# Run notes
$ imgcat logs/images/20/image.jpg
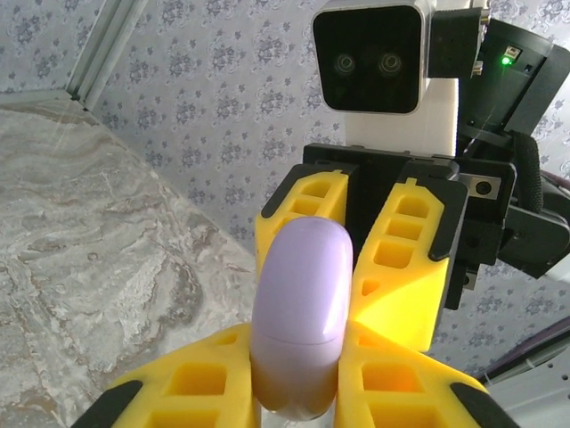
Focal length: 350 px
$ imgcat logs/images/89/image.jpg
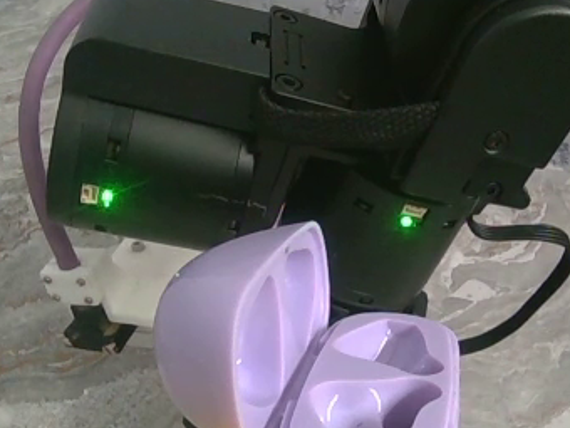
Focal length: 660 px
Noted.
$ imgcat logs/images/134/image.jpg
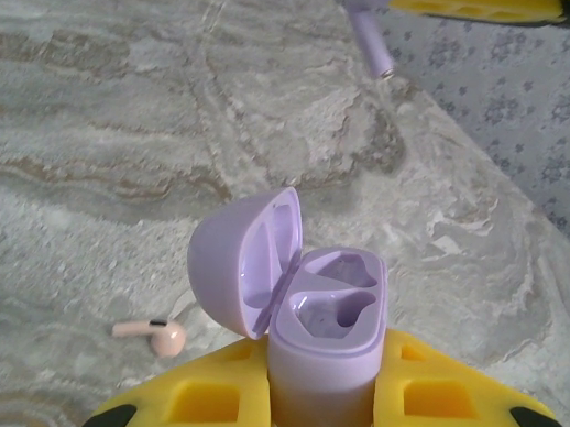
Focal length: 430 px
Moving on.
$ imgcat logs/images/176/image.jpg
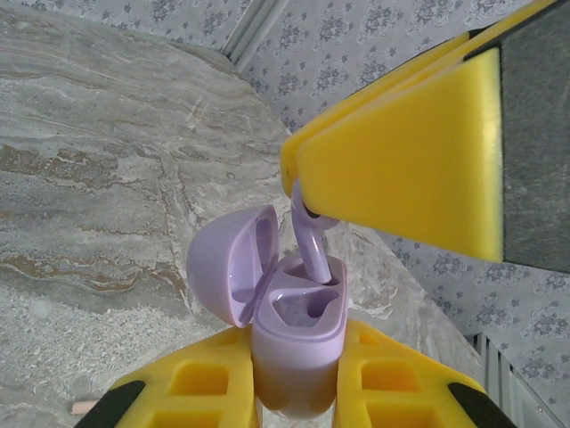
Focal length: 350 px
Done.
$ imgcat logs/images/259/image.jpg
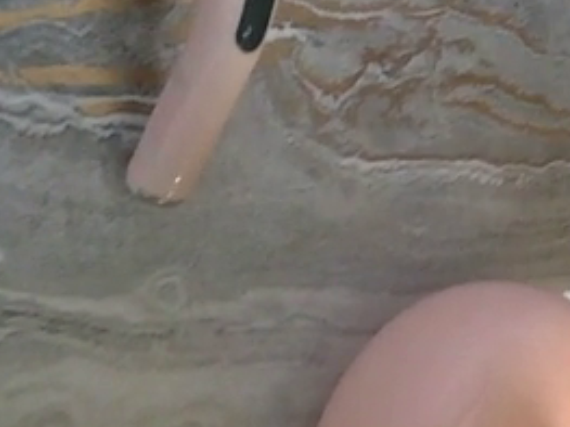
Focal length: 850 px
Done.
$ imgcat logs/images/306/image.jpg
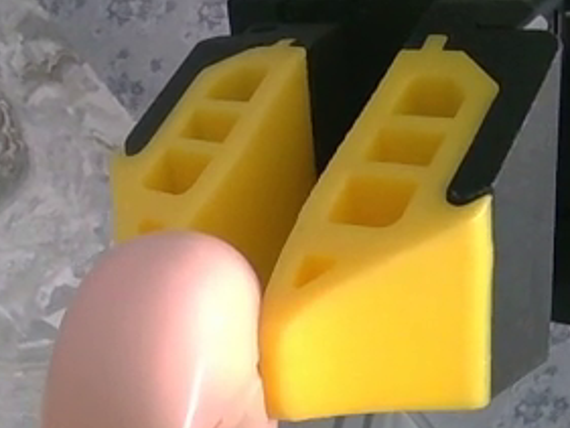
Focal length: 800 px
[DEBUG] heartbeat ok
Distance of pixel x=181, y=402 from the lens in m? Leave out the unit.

0.086

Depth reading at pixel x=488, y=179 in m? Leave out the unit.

0.112

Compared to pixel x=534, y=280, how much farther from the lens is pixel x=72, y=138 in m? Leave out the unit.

0.438

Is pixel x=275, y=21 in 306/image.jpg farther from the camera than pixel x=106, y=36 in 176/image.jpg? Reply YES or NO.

NO

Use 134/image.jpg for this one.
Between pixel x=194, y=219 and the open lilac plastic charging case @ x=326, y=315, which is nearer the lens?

open lilac plastic charging case @ x=326, y=315

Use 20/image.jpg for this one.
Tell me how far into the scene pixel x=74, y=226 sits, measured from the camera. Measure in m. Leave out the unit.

0.458

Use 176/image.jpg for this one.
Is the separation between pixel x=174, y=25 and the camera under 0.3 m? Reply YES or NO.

NO

